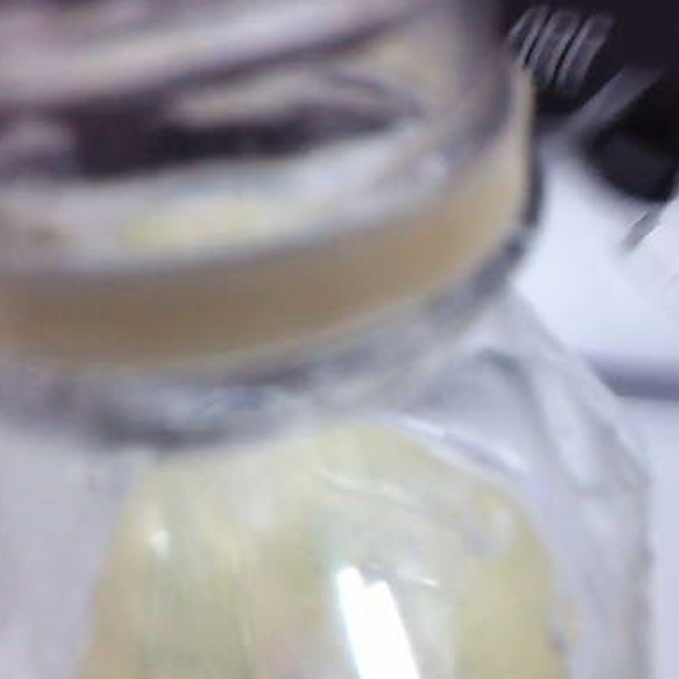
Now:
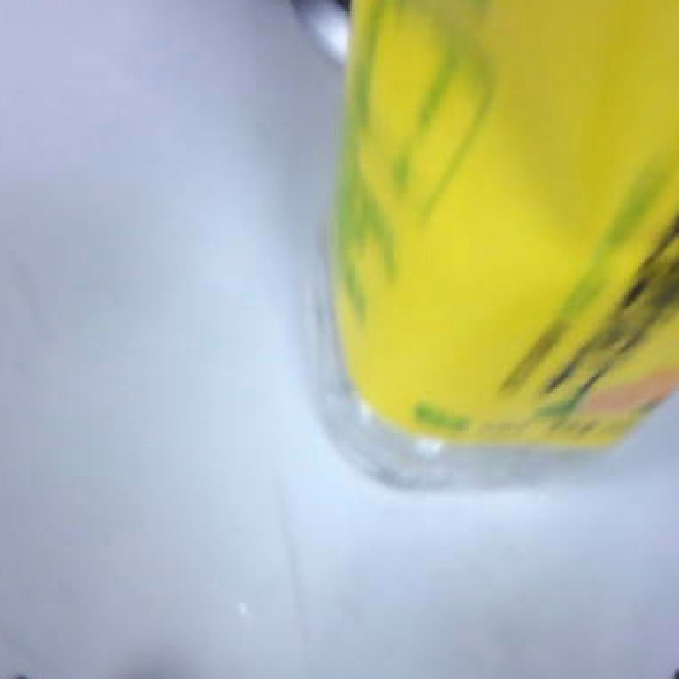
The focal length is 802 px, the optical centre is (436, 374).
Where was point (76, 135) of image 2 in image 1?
out of view
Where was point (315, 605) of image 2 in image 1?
out of view
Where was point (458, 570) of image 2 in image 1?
out of view
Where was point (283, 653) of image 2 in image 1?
out of view
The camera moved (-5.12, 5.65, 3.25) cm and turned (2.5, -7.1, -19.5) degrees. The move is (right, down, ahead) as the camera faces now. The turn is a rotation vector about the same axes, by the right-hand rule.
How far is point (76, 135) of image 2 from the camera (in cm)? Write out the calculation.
Same point in image 1: out of view, so can't triangulate
Depth ≈ 15.8 cm
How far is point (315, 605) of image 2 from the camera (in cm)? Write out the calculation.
Same point in image 1: out of view, so can't triangulate
Depth ≈ 12.5 cm
